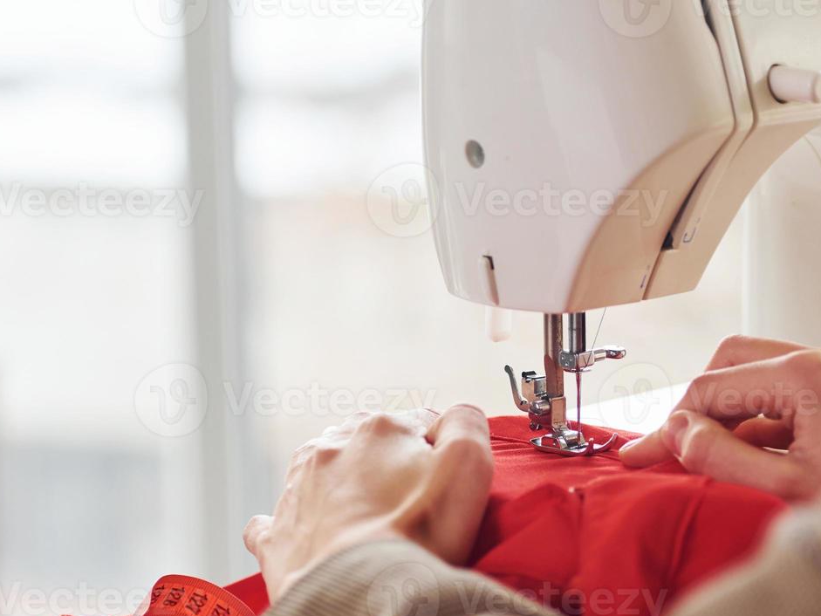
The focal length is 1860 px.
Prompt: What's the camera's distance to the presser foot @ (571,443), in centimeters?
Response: 72.2 cm.

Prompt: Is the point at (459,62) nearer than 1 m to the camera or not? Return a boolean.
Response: True

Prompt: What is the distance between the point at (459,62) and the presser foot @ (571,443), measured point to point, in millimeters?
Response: 153 mm.

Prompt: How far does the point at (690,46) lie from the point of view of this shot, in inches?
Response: 25.6 in.

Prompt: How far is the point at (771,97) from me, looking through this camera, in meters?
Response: 0.685 m.

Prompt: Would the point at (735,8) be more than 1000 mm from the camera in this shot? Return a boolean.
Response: False

